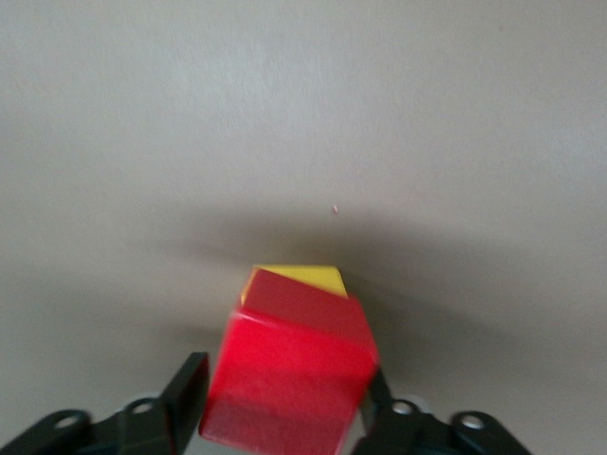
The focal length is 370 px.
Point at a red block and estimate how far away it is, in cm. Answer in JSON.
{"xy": [298, 365], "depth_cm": 12.6}
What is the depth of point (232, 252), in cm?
21.5
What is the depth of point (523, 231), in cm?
21.3
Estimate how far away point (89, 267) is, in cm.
21.5
